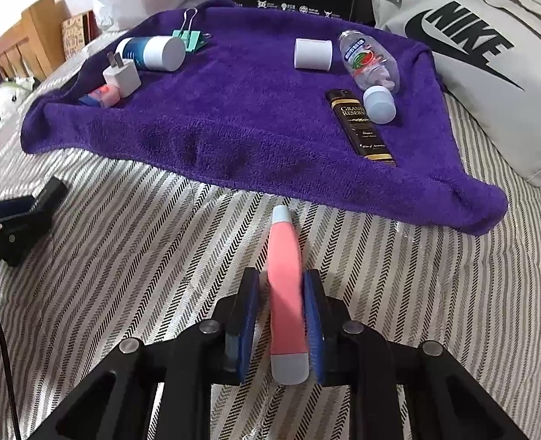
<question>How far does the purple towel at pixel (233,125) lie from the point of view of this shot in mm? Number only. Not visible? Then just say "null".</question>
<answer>124</answer>
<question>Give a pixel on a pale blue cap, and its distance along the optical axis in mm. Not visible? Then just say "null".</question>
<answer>(380,104), 159 millimetres</answer>
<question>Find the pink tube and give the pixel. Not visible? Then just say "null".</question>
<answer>(285,292)</answer>
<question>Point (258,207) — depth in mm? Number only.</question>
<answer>147</answer>
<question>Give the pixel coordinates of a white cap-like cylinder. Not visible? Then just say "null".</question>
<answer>(313,53)</answer>
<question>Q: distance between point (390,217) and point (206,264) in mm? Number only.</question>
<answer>103</answer>
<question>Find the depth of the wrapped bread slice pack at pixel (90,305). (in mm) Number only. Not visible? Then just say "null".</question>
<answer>null</answer>
